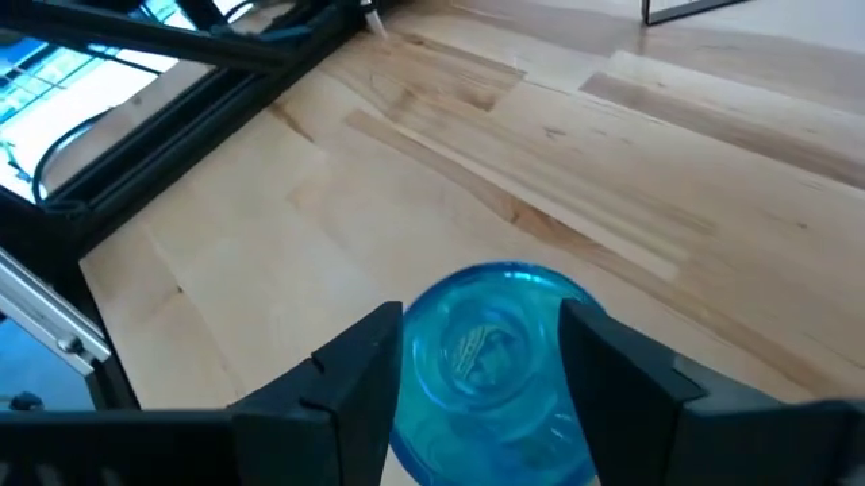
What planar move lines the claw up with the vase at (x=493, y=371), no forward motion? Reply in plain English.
To center the vase at (x=493, y=371) on the tool axis, the gripper moves 0.4cm right and 1.9cm down.
